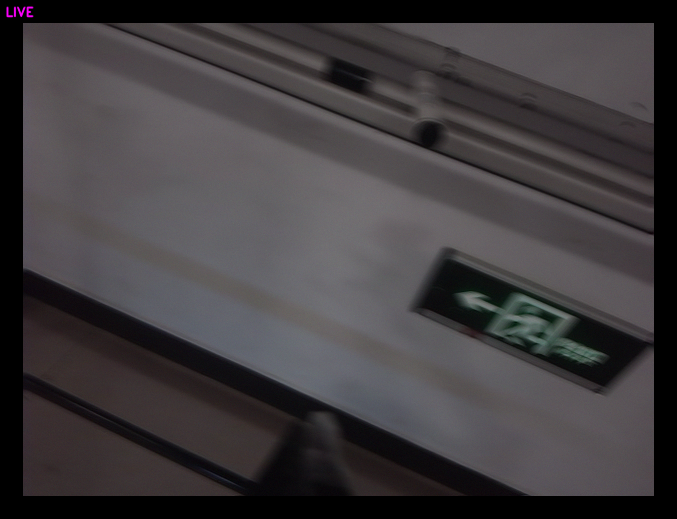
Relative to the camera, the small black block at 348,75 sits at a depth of 0.334 m.
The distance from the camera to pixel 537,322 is 0.798 m.
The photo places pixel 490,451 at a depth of 1.052 m.
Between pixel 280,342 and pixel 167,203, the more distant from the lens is pixel 280,342.
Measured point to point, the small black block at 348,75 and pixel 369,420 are 0.968 m apart.
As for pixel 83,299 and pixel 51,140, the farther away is pixel 83,299.
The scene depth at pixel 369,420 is 1.132 m.
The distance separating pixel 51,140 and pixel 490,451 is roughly 1.181 m.
